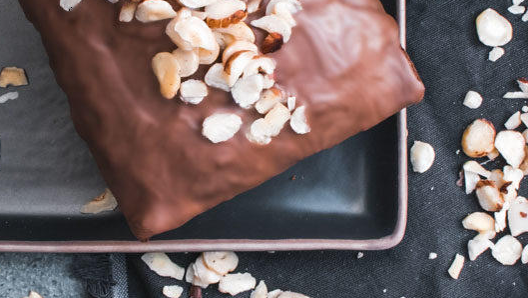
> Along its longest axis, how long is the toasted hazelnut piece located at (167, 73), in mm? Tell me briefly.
Physically, the toasted hazelnut piece located at (167, 73) is about 15 mm in length.
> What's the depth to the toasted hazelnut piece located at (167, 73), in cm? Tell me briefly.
The range from the camera to the toasted hazelnut piece located at (167, 73) is 35.1 cm.
